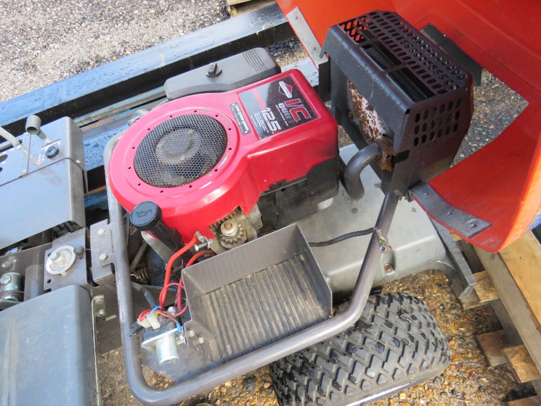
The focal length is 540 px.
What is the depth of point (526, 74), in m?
0.79
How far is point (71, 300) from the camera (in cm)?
93.7
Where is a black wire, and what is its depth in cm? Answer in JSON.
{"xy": [342, 237], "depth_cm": 97.9}
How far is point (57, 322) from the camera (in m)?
0.92
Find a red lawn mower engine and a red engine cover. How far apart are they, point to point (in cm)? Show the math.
Red lawn mower engine: at (227, 154), depth ≈ 90.5 cm
Red engine cover: at (248, 157), depth ≈ 90.3 cm
Offset across the image ≈ 3.6 cm
Depth offset = 90.5 - 90.3 = 0.2 cm
Total distance = sqrt(offset across the image^2 + depth offset^2) = sqrt(3.6^2 + 0.2^2) = 3.6 cm
